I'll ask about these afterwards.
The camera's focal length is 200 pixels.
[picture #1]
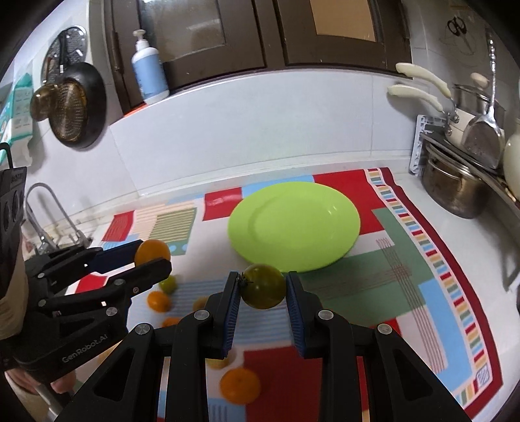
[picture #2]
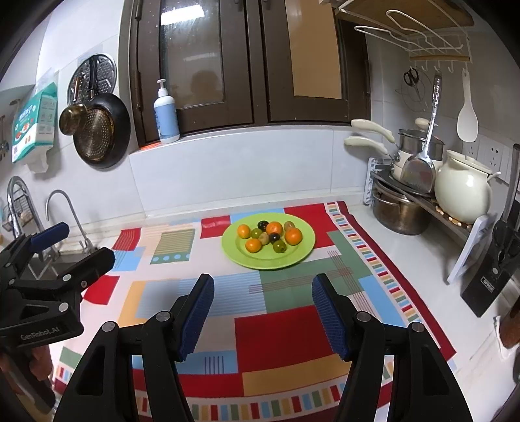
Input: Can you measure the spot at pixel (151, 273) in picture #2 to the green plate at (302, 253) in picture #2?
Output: Approximately 13.2 inches.
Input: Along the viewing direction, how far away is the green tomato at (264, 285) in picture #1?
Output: Approximately 4.0 inches.
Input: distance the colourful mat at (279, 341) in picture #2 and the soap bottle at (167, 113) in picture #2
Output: Approximately 21.5 inches.
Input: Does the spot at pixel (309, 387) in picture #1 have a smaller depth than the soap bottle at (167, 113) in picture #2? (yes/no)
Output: Yes.
